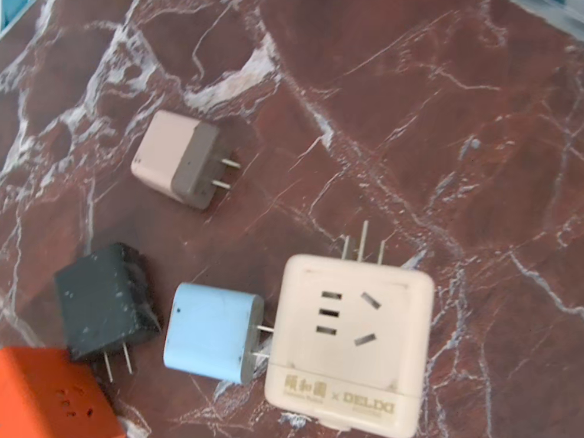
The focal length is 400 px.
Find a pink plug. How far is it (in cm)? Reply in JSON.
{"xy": [179, 160], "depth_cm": 22.3}
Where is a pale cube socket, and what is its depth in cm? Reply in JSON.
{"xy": [350, 345], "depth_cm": 14.9}
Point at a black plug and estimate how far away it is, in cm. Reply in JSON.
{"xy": [105, 301], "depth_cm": 21.8}
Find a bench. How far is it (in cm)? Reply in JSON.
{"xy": [541, 200], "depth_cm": 19.0}
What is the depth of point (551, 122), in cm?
19.5
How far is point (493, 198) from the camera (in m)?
0.197
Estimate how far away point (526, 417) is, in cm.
17.6
